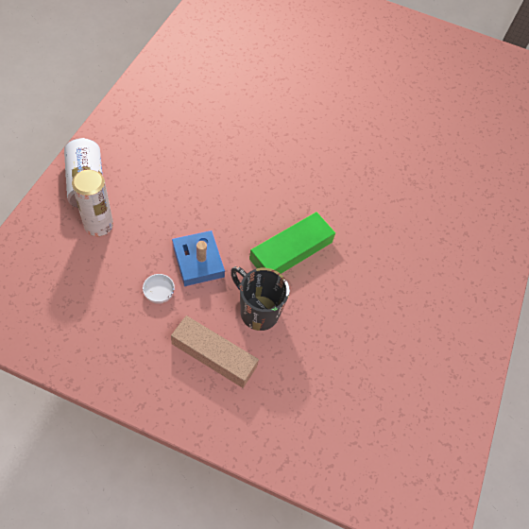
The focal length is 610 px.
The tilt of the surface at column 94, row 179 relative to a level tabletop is 0 degrees.
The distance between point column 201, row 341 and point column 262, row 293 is 5.8 inches.
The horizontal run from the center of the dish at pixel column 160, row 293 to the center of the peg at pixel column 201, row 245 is 3.7 inches.
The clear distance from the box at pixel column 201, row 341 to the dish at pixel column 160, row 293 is 2.0 inches.
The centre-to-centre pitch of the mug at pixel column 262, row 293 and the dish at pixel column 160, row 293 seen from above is 7.1 inches.
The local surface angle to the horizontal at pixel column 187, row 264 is 0 degrees.
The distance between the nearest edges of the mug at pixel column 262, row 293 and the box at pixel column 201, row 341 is 2.0 inches.
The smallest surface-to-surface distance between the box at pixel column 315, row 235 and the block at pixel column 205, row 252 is 2.1 inches.
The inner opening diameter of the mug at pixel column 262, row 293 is 2.8 inches.
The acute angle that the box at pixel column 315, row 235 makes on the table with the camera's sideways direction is 36 degrees.
